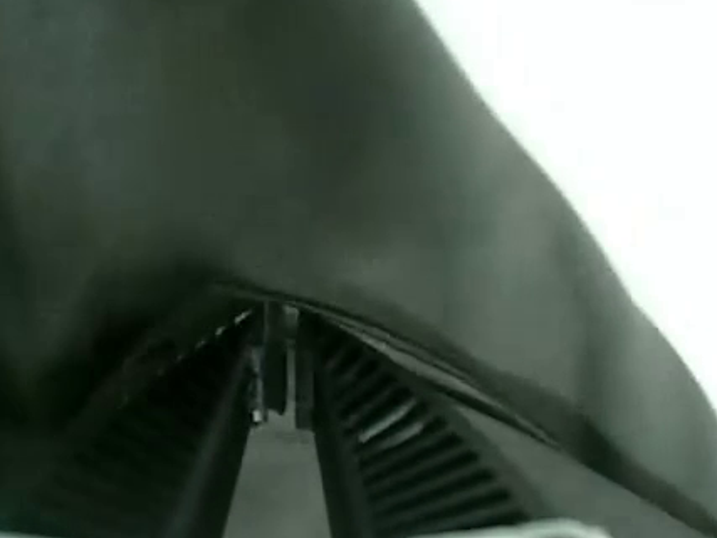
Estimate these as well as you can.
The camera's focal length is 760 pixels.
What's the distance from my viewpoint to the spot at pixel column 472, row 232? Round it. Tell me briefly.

Approximately 14 cm.

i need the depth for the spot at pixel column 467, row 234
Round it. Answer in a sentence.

It's about 14 cm away.

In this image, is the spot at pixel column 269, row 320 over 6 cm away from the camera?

yes

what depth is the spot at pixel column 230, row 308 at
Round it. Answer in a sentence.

It's roughly 14 cm from the lens.

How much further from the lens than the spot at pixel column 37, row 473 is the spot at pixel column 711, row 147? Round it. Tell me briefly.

Around 6 cm deeper.

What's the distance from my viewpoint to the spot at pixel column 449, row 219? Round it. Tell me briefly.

About 14 cm.

